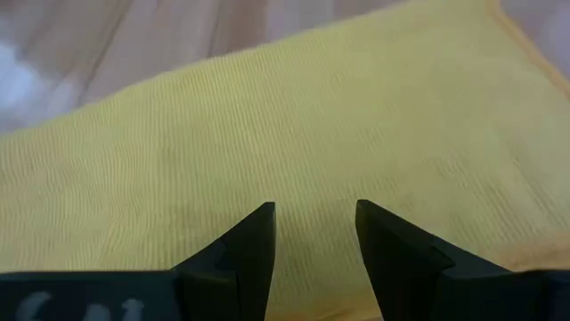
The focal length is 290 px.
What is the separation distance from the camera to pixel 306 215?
0.120 m

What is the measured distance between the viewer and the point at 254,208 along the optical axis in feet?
0.410

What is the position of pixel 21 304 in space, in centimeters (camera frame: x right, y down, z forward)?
(-3.4, 1.8, 3.7)

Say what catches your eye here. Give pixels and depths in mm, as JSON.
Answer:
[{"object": "yellow towel", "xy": [314, 169], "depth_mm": 129}]

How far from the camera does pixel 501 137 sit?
12.2cm

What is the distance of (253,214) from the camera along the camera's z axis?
3.63 inches

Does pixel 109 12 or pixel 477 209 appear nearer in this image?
pixel 477 209

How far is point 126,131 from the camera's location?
0.518 ft

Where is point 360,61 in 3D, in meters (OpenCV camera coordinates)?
(0.039, -0.055, 0.156)

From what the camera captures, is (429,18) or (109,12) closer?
(429,18)

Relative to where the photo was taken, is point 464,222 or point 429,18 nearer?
point 464,222

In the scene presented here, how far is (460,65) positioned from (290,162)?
99 mm

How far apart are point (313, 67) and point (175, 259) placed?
4.64 inches

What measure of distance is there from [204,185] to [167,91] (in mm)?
70

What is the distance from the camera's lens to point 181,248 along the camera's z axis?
121 millimetres

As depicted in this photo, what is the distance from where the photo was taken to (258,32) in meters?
0.181

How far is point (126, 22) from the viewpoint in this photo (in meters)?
0.211

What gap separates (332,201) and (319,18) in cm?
12.1
